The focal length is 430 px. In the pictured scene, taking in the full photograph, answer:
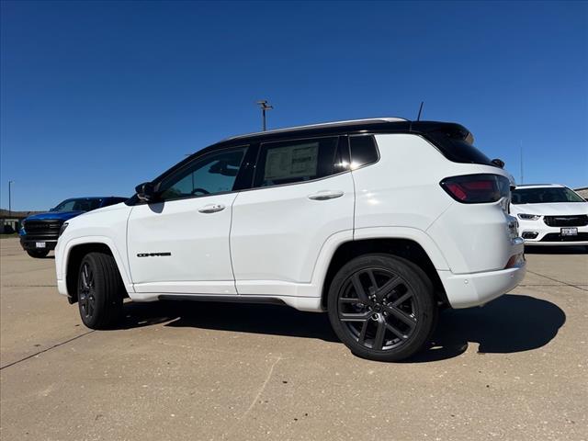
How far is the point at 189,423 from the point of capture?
2.56m

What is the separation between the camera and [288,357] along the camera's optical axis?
3445 millimetres

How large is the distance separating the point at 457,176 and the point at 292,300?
5.13ft

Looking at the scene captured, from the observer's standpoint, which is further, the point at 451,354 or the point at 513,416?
the point at 451,354

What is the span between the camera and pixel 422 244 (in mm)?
3037

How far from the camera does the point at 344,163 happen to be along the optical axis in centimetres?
339

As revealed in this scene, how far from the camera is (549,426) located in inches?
90.3

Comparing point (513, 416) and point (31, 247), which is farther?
point (31, 247)

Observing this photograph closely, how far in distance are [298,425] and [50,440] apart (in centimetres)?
144

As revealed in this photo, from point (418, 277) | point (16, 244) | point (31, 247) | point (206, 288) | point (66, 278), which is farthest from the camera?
point (16, 244)

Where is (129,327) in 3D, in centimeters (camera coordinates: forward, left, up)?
(467, 179, -116)

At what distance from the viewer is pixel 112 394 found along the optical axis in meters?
3.02

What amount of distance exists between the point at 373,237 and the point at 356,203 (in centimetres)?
28

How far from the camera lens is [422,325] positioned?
3031 millimetres

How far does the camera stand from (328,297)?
3.36 metres

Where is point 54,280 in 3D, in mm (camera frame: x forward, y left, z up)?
(8062, 4491, -1129)

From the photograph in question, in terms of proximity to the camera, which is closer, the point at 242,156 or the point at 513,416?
the point at 513,416

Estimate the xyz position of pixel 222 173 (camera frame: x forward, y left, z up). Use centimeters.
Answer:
(396, 66, 44)

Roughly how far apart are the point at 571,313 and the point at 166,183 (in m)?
4.25

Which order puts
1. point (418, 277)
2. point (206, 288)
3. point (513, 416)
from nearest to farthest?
1. point (513, 416)
2. point (418, 277)
3. point (206, 288)

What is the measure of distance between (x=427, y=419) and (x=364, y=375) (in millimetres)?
654

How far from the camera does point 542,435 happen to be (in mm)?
2207

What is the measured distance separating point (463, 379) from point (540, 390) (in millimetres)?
453
